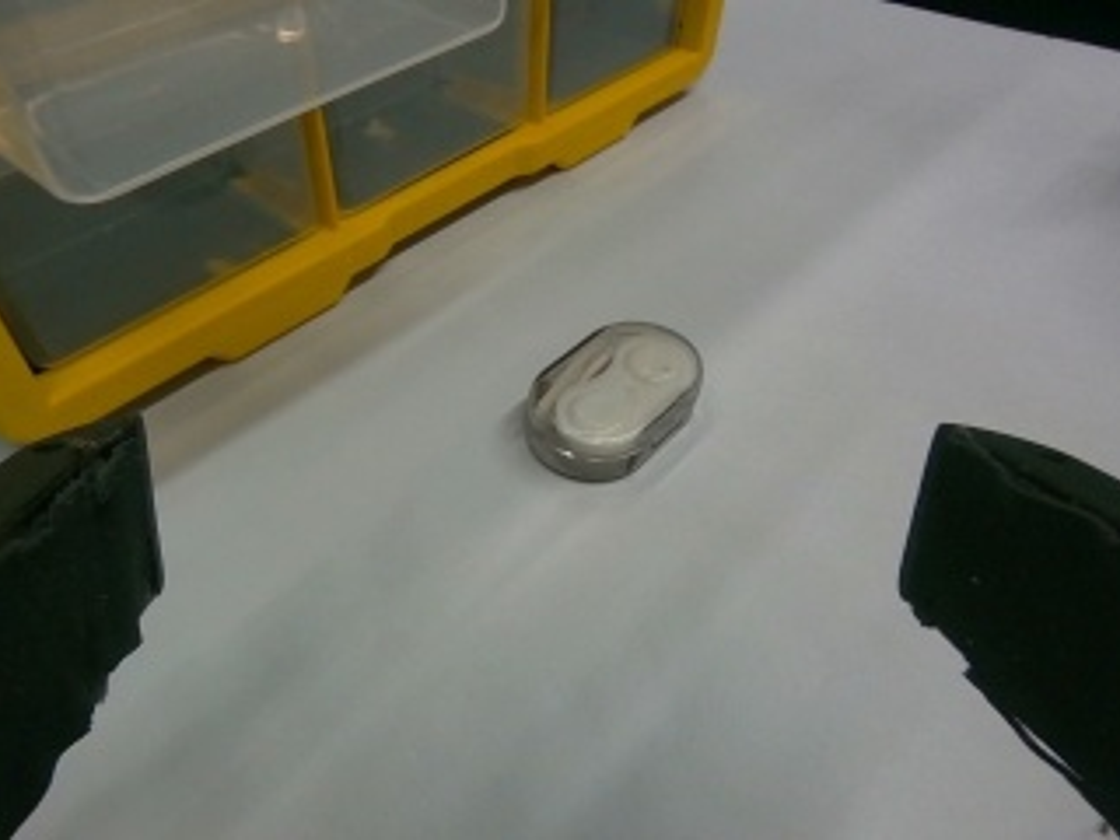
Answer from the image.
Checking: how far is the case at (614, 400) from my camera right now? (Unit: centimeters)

23.6

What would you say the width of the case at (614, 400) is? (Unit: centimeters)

4.3

